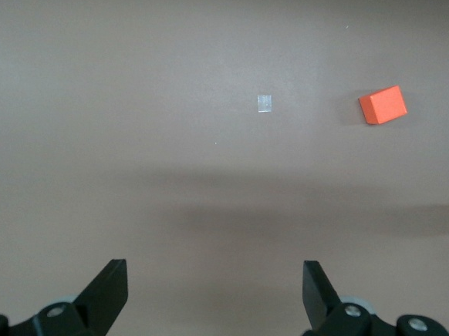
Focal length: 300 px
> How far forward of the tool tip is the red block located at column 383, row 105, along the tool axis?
Approx. 33.3 cm.
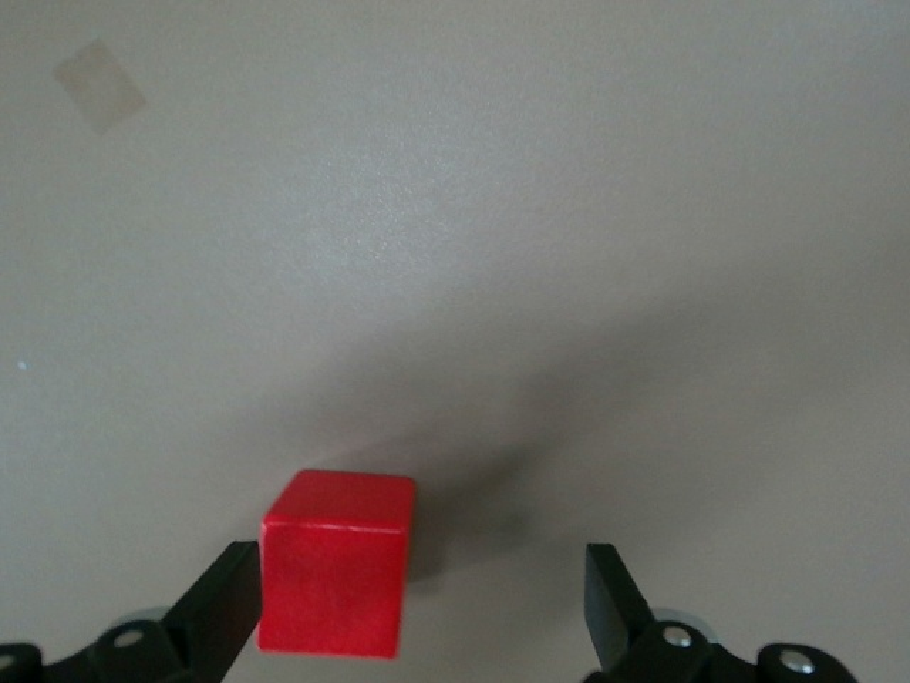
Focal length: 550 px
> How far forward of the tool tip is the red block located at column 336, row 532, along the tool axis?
Approx. 0.6 cm.
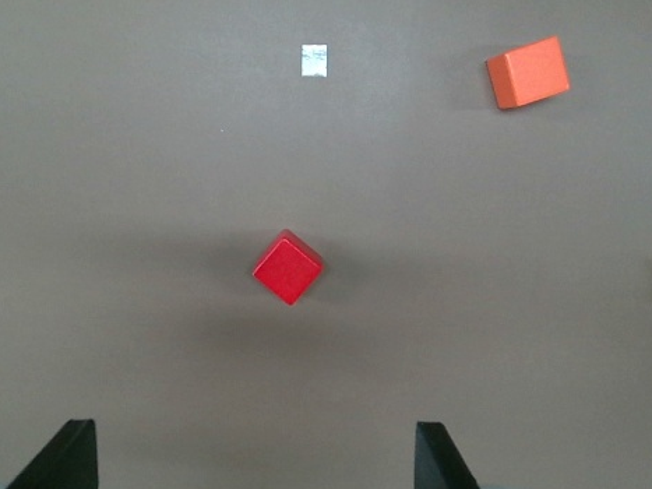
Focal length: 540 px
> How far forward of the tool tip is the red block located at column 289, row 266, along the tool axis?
Approx. 34.7 cm.
